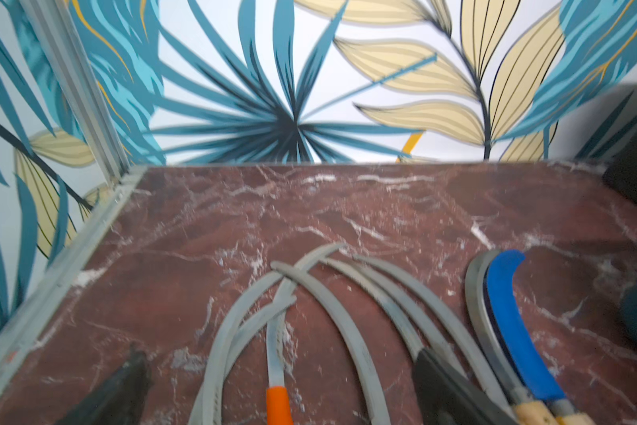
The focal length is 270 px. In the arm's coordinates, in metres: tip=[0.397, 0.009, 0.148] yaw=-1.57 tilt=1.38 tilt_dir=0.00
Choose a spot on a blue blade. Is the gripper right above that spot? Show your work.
Blue blade: pixel (538, 379)
Spot straight below the gripper: below the image
Offset right in the image ≈ 0.200 m
Offset up in the image ≈ 0.044 m
Image right, in the arm's axes = (cos(yaw), sin(yaw)) = (cos(-1.57), sin(-1.57)) = (0.001, -1.000)
Image up, in the arm's axes = (-sin(yaw), cos(yaw)) = (1.000, 0.001)
Move = offset right × image right + offset up × image up = 0.200 × (0.001, -1.000) + 0.044 × (1.000, 0.001) = (0.044, -0.200) m
Goal = tip + move = (0.397, 0.009) + (0.044, -0.200) = (0.441, -0.191) m
Distance to move = √(0.044² + (-0.200)²) = 0.205 m
Lined up (within 0.02 m)? 0.205 ≥ 0.02, so no
